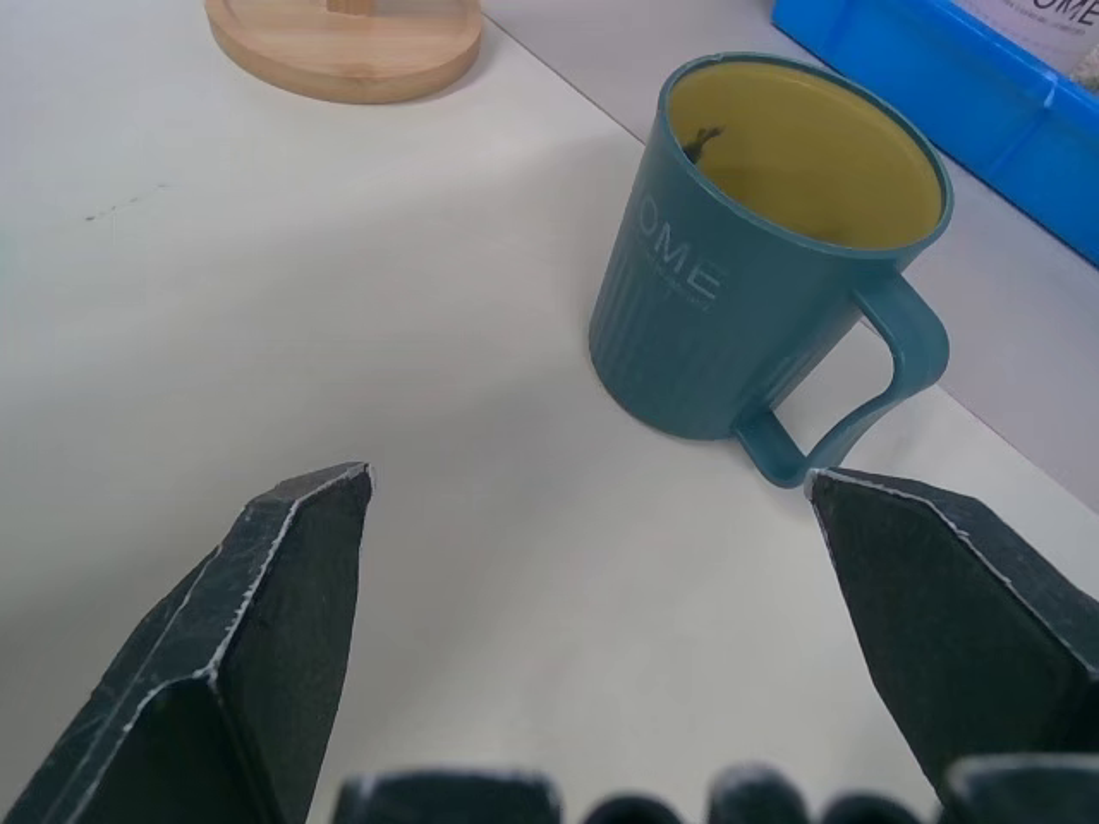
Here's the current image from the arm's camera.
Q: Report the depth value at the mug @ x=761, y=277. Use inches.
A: about 6 inches
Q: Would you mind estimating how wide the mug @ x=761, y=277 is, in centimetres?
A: about 9 centimetres
